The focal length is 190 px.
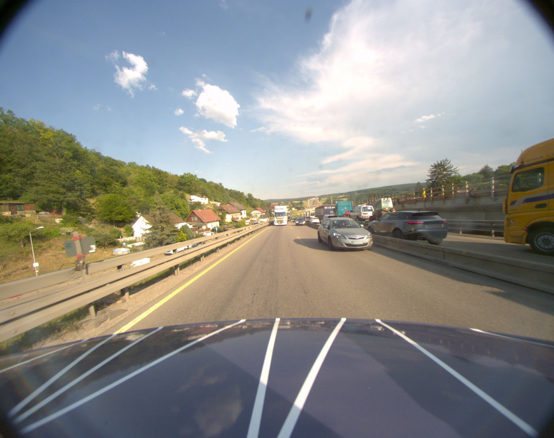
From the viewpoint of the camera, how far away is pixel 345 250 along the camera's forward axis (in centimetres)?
938

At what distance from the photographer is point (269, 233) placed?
21354mm

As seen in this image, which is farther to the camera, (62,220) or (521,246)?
(62,220)

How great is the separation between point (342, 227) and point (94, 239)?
47250mm

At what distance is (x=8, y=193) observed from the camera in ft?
144

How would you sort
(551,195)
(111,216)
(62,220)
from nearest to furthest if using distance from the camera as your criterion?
1. (551,195)
2. (62,220)
3. (111,216)

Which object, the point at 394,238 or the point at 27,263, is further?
the point at 27,263

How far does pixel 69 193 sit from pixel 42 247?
52.0 ft

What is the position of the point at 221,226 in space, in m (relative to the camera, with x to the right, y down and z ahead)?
(-21.85, 1.95, 74.84)

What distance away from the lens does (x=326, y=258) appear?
784 cm

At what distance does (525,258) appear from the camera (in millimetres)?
6545

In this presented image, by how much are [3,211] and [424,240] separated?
6621cm

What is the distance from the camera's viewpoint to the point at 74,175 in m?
44.4

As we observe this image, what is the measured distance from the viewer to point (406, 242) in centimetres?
882

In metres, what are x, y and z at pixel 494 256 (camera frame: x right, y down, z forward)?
(7.89, 1.27, 7.10)

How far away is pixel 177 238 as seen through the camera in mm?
42940

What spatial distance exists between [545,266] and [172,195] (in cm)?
7639

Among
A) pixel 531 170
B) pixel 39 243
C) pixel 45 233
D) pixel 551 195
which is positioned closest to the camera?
pixel 551 195

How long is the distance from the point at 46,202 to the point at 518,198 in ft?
248

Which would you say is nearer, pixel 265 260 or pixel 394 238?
pixel 265 260

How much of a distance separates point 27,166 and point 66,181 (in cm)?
1636

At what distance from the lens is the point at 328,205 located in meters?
41.3

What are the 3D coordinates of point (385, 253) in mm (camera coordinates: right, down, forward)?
(4526, 1373, 8208)
